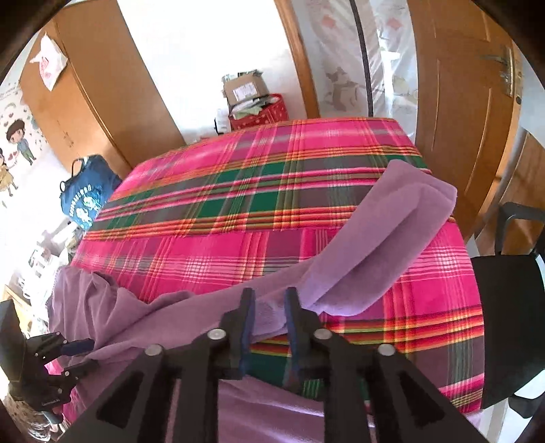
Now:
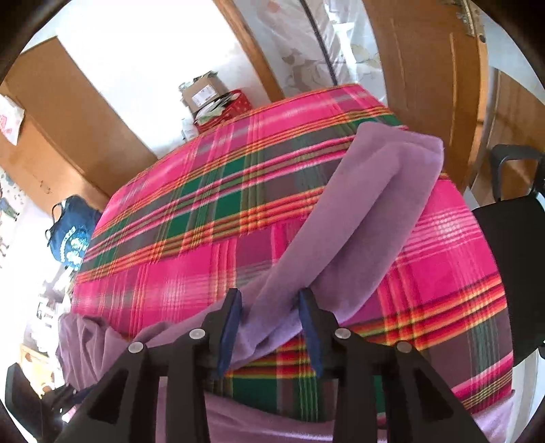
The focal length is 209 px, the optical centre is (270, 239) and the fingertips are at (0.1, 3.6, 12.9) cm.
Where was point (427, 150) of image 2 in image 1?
[443, 196]
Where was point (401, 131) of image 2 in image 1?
[424, 174]
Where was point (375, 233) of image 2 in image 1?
[387, 255]
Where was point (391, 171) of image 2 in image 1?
[411, 206]
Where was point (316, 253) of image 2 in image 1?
[339, 261]
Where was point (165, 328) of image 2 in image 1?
[184, 298]
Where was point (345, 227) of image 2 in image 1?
[365, 246]
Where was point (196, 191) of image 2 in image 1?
[233, 181]
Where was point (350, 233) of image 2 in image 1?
[369, 252]
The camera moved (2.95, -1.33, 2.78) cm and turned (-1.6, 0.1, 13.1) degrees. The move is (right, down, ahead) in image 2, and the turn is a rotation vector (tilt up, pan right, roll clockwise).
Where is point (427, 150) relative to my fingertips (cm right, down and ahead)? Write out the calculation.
Same point in image 1: (443, 196)
Lens distortion: too large to triangulate
Depth by eye ≈ 14.9 cm
Right of the camera ≈ 15.6 cm
Down from the camera ≈ -8.8 cm
Offset = (right, down, depth) - fingertips = (15.6, -8.8, 14.9) - (0.1, 3.6, 12.9) = (15.5, -12.4, 2.0) cm
Would the fingertips close on that exact spot? no
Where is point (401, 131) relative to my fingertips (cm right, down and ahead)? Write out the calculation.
Same point in image 1: (424, 174)
Lens distortion: too large to triangulate
Depth by eye ≈ 17.7 cm
Right of the camera ≈ 14.6 cm
Down from the camera ≈ -12.0 cm
Offset = (right, down, depth) - fingertips = (14.6, -12.0, 17.7) - (0.1, 3.6, 12.9) = (14.5, -15.6, 4.8) cm
Would the fingertips close on that exact spot? no
